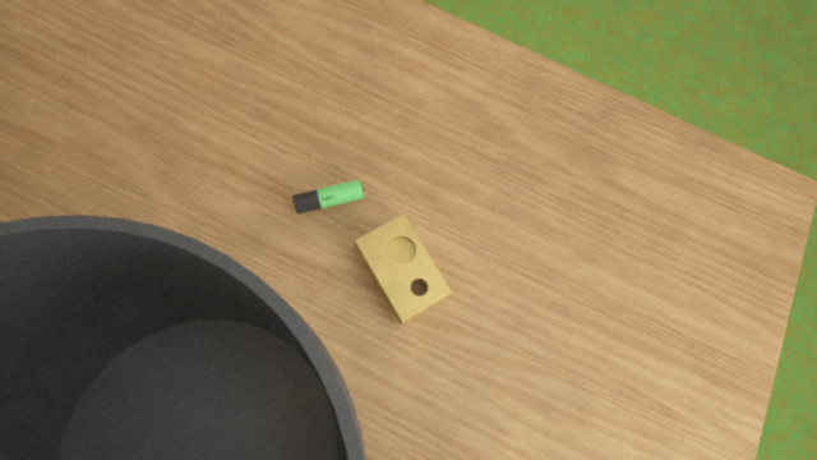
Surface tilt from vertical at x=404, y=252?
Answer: 90°.
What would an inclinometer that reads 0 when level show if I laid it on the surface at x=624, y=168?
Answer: 0°.
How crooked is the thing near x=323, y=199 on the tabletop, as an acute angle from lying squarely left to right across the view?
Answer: 16°.
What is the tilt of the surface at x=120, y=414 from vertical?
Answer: 90°.
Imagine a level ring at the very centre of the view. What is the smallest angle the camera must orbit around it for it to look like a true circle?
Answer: 17°.
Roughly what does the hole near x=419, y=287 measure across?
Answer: 1.2 cm.
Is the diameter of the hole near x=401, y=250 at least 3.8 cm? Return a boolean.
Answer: False
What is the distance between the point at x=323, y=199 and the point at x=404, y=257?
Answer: 7.1 cm.
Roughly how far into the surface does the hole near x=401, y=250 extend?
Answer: 0.6 cm.
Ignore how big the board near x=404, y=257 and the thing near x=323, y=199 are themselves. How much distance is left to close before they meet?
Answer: 2.8 cm.
